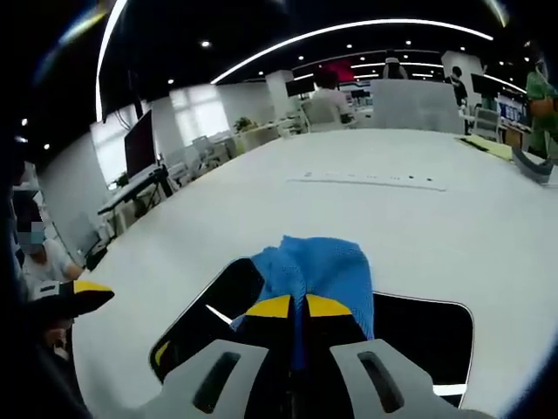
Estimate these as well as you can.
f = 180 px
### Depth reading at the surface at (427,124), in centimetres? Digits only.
58.8

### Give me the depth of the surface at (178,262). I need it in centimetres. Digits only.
21.8

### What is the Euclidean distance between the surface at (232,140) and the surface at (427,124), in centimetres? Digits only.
369.5

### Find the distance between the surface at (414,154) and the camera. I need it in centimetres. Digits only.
34.4

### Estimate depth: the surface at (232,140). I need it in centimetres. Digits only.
355.8

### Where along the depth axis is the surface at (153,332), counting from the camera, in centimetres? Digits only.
12.0

